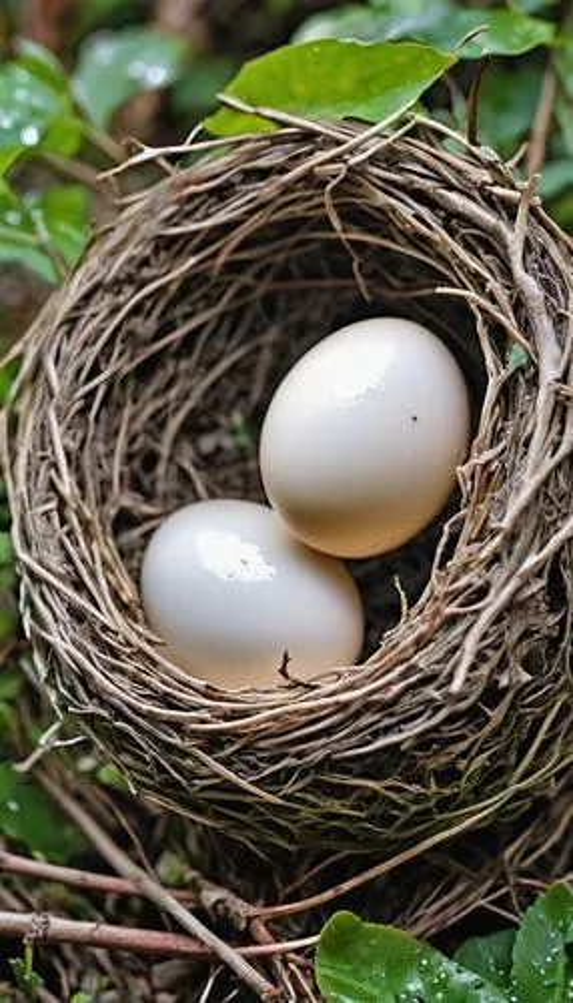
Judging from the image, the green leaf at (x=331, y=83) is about 41 millimeters long.
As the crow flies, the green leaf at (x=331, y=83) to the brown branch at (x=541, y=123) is 54 millimeters.
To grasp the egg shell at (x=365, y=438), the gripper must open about 31 millimeters.
